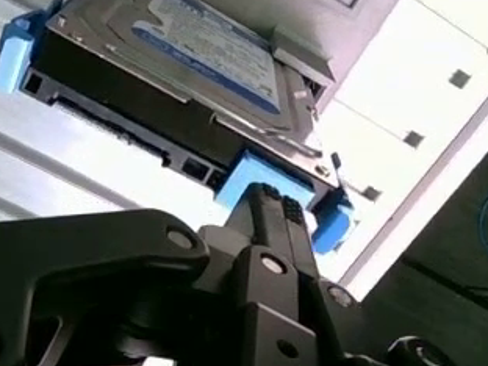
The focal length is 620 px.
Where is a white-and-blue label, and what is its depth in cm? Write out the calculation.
Position in the image: (194, 33)
Endpoints: (149, 8), (276, 82)
Span in the image = √((276 - 149)² + (82 - 8)²) = 147 px
Real span ≈ 5.8 cm
Depth = focal length · real span / span in the image = 620 · 5.8 / 147 = 24.5 cm
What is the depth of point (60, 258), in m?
0.095
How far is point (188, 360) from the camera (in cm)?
11.2
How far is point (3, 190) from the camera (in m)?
0.373
